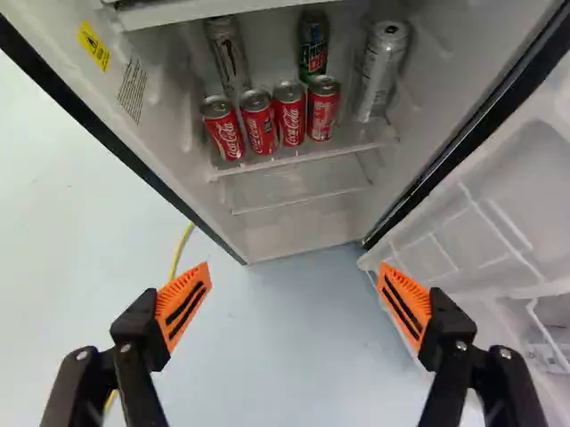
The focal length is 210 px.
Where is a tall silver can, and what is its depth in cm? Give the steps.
Location: (382, 71)
Endpoints: (363, 69), (396, 74)
Apparent size = sqrt((396 - 363)**2 + (74 - 69)**2) = 33 px
Physical size ~ 5.7 cm
Distance = focal length * physical size / apparent size = 210 * 5.7 / 33 = 36.3 cm
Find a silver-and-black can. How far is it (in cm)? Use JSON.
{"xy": [228, 56], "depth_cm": 39.8}
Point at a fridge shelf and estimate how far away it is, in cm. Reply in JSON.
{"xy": [307, 156], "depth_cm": 43.1}
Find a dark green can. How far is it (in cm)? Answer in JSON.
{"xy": [313, 44], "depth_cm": 43.3}
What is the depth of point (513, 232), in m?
0.227
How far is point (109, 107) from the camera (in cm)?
19.0
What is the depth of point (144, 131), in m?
0.236
